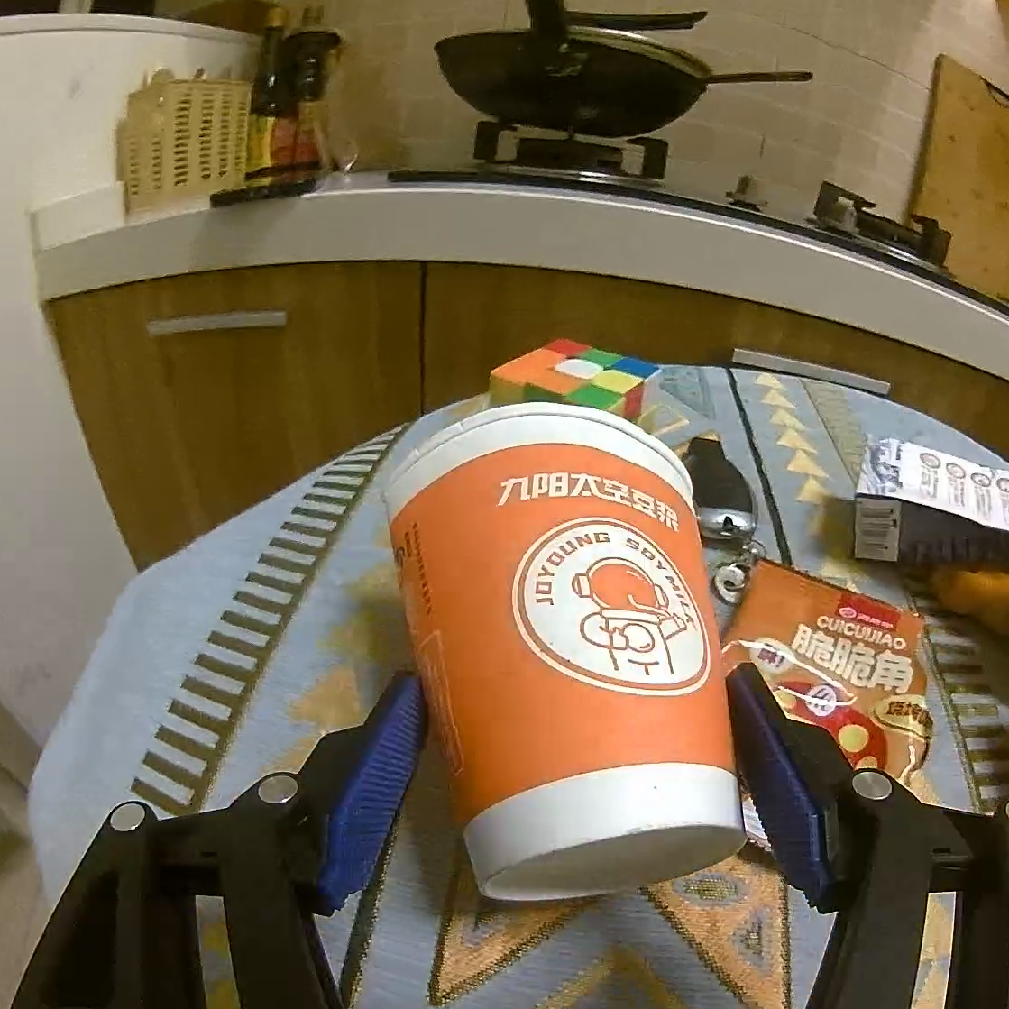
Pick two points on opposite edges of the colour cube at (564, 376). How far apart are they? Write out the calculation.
Physical size ≈ 6.4 cm
Opposite edges: (495, 369), (649, 385)
Size in pixels = √((649 − 495)² + (385 − 369)²) = 155 px
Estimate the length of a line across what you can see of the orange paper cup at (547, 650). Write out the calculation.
Physical size ≈ 6.3 cm
Opposite edges: (420, 673), (714, 621)
Size in pixels = √((714 − 420)² + (673 − 621)²) = 299 px
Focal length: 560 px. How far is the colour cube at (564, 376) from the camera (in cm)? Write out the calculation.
Depth = focal length × physical size / size in pixels = 560 × 6.4 / 155 = 23.1 cm
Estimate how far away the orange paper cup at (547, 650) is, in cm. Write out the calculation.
Depth = focal length × physical size / size in pixels = 560 × 6.3 / 299 = 11.8 cm
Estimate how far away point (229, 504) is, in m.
0.466
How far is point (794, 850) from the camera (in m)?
0.073
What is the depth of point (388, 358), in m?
0.386
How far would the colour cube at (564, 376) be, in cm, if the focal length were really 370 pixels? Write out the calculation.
Depth = focal length × physical size / size in pixels = 370 × 6.4 / 155 = 15.3 cm
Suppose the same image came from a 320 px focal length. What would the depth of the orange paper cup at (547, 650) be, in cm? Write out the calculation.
Depth = focal length × physical size / size in pixels = 320 × 6.3 / 299 = 6.7 cm
